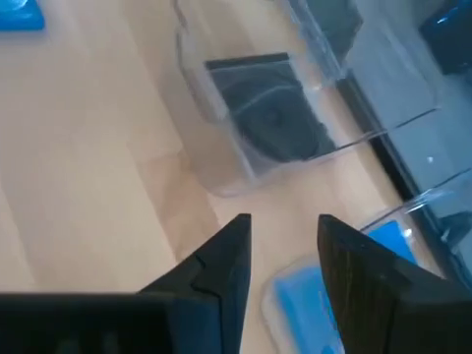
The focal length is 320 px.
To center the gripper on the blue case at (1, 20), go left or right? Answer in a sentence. The blue case at (1, 20) lies to the gripper's left.
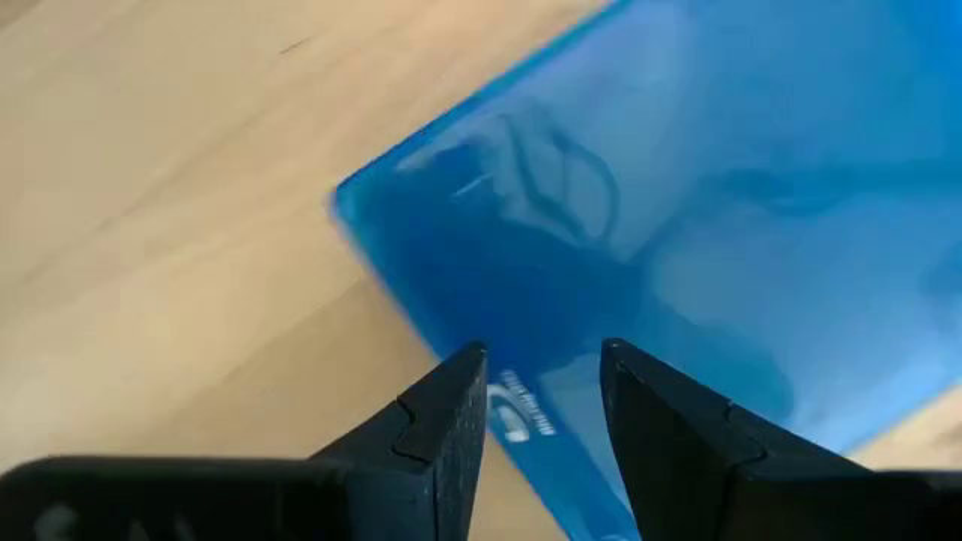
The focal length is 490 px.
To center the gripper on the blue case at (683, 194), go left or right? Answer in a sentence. The blue case at (683, 194) lies to the gripper's right.
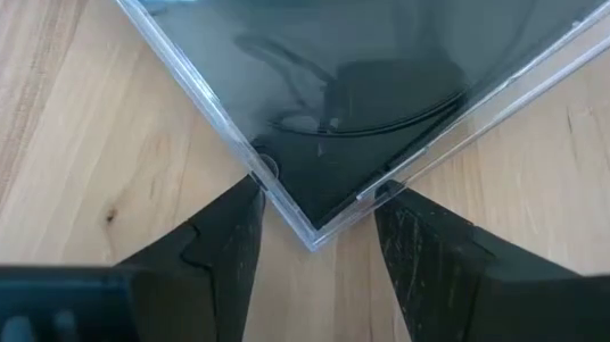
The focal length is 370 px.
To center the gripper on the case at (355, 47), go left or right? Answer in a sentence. The case at (355, 47) lies to the gripper's right.
